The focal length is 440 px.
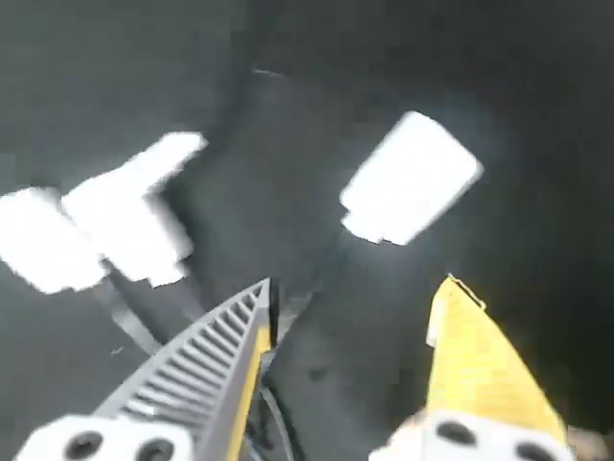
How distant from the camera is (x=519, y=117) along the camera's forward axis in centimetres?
19.1

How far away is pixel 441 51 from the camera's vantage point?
0.630 ft

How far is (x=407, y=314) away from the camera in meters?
0.212

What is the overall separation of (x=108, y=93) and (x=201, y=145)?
5.5 cm

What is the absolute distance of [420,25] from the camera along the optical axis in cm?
19.2

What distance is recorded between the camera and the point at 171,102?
8.50 inches

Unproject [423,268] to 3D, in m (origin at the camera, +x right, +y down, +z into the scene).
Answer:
(0.060, 0.021, 0.208)

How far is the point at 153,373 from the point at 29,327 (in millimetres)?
205

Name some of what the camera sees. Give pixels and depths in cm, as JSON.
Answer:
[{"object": "plug", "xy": [126, 216], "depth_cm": 19.9}, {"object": "table", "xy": [537, 115], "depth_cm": 19.0}, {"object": "white socket", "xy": [412, 177], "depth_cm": 19.4}]

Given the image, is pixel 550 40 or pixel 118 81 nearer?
pixel 550 40

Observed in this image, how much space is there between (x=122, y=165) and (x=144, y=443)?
0.181 meters

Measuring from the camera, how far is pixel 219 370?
0.093m

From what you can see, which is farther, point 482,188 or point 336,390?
point 336,390

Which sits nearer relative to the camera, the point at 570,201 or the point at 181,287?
the point at 570,201

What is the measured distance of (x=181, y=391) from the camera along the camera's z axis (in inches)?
3.39

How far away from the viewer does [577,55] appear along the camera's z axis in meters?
0.183

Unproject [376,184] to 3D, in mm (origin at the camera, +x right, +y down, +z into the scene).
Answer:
(37, -18, 199)

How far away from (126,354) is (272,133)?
0.146 meters
